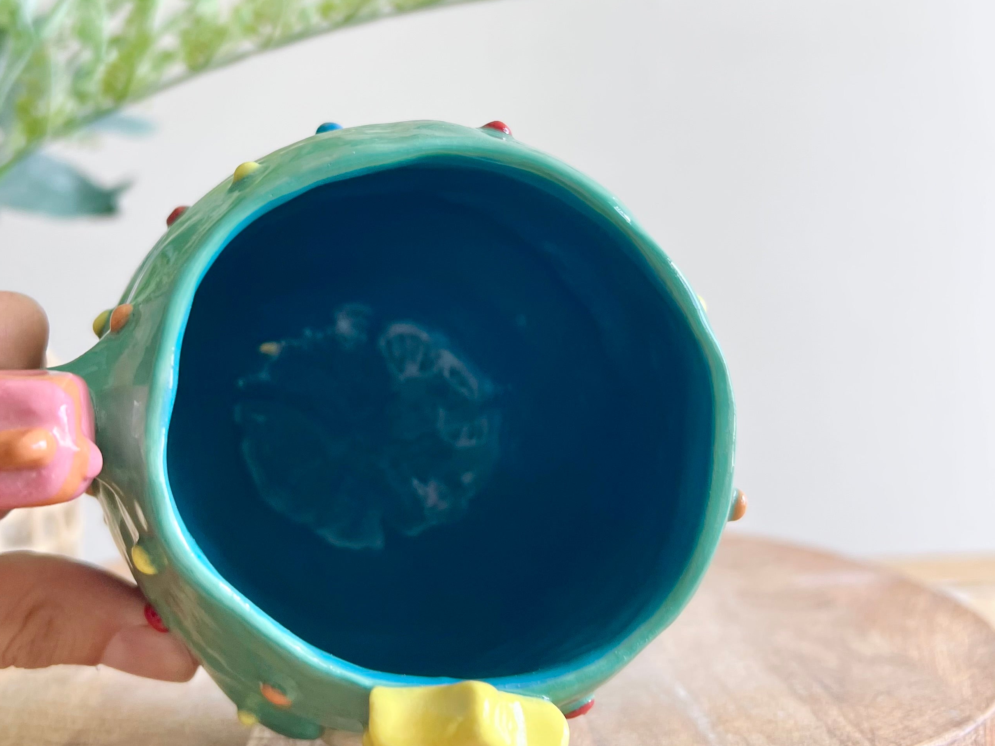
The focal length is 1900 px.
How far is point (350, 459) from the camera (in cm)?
40.6
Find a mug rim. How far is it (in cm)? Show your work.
Position in the image: (360, 162)
Edges: (228, 181), (647, 643)
Size in the image = √((647 - 228)² + (643 - 181)²) = 624 px
Real size ≈ 10.6 cm
Distance = focal length · real size / size in the image = 1900 · 10.6 / 624 = 32.3 cm
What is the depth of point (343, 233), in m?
0.404
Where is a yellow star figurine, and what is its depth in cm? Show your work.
Position in the image: (462, 735)
Edges: (365, 734), (569, 738)
Size in the image = √((569 - 365)² + (738 - 734)²) = 204 px
Real size ≈ 3.1 cm
Distance = focal length · real size / size in the image = 1900 · 3.1 / 204 = 28.9 cm
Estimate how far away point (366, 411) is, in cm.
40.8
